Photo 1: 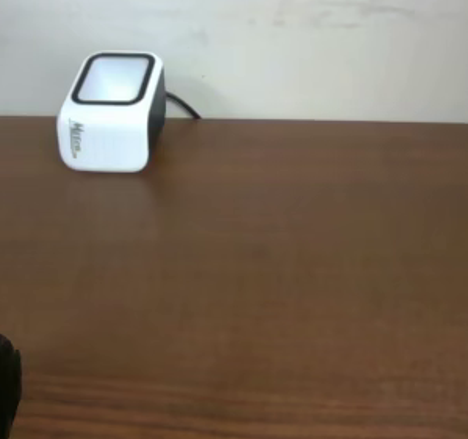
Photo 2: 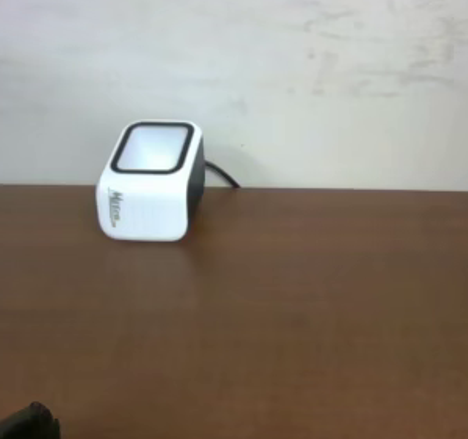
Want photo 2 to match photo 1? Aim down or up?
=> down
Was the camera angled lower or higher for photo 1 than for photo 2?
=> lower
